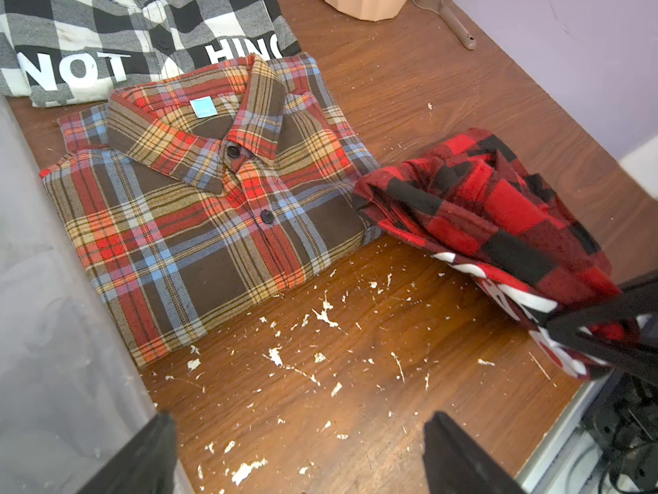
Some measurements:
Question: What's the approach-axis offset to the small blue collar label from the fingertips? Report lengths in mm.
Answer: That'd be 255mm.

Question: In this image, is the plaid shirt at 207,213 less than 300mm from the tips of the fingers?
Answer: yep

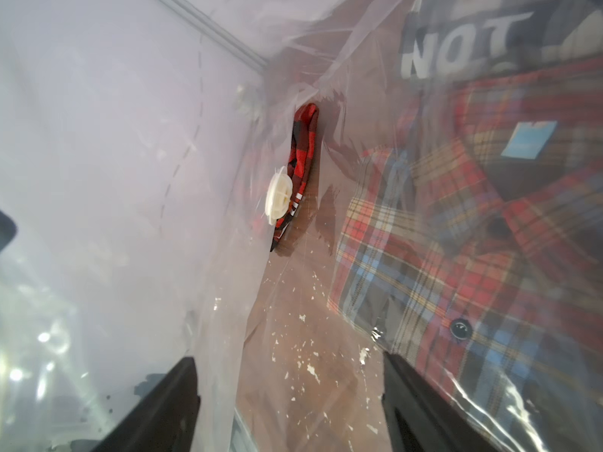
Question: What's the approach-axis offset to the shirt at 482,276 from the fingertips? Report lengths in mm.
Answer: That'd be 108mm.

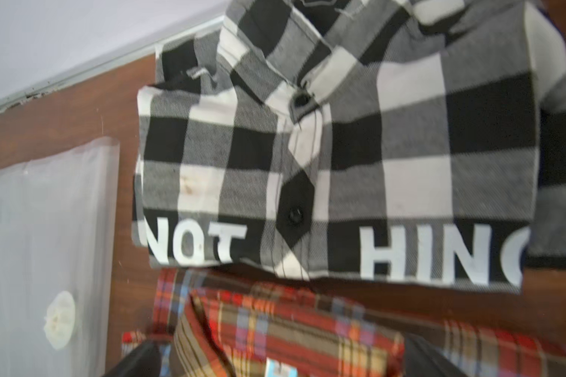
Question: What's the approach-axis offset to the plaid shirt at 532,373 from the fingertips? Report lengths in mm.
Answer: That'd be 23mm.

